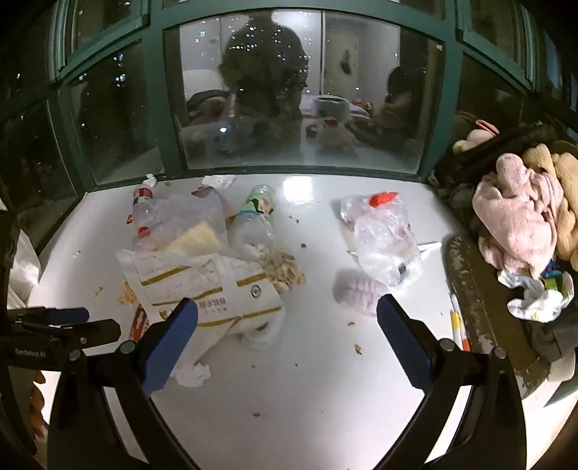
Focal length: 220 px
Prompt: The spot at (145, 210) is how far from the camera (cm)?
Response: 46 centimeters

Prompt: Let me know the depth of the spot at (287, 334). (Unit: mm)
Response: 302 millimeters

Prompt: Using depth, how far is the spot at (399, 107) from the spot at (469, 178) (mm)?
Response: 280 millimeters

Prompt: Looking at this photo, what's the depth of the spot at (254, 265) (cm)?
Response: 29 centimeters

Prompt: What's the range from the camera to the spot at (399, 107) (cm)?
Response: 49 centimeters

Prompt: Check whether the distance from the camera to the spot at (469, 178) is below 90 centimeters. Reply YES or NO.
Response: YES

